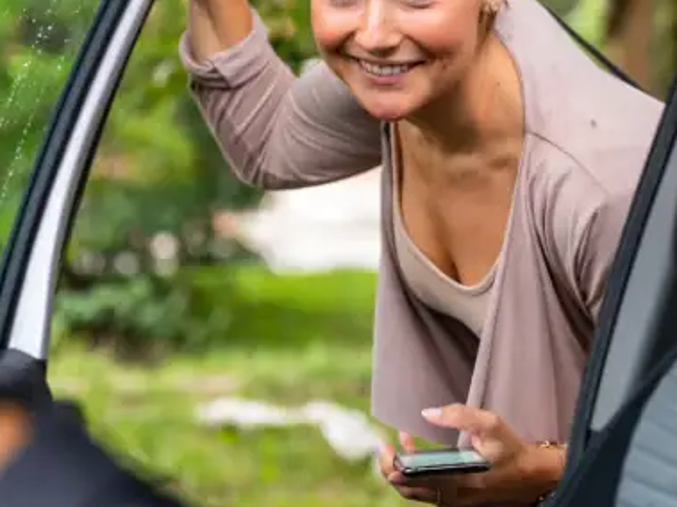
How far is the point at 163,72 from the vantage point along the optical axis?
372 cm

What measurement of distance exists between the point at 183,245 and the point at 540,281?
611 centimetres

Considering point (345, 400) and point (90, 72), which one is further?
point (345, 400)

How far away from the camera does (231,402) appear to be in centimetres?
753

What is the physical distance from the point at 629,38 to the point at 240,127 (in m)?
1.66

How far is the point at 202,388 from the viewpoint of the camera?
788 centimetres

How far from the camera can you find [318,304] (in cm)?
935

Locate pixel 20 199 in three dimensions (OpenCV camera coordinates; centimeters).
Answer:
(-47, -8, 299)

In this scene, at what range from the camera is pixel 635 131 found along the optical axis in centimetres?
266

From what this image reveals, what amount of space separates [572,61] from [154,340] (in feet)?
18.9

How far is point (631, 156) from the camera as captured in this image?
8.64 feet

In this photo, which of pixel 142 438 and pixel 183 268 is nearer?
pixel 142 438

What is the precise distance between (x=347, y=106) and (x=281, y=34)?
0.80m

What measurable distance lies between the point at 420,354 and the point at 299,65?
0.82 meters

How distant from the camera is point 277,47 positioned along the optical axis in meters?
3.90

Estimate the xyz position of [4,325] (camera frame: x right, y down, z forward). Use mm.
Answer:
(-476, 103, 2865)

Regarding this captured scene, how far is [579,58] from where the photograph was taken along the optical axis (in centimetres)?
297

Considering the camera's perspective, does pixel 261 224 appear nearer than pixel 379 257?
No

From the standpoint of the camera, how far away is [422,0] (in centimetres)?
274

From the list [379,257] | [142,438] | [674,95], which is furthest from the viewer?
[142,438]

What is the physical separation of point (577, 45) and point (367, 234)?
2.06 m

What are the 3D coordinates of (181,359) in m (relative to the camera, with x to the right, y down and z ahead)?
(-0.67, 0.45, 8.61)

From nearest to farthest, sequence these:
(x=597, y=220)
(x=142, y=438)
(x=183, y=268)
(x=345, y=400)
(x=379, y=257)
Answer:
1. (x=597, y=220)
2. (x=379, y=257)
3. (x=142, y=438)
4. (x=345, y=400)
5. (x=183, y=268)
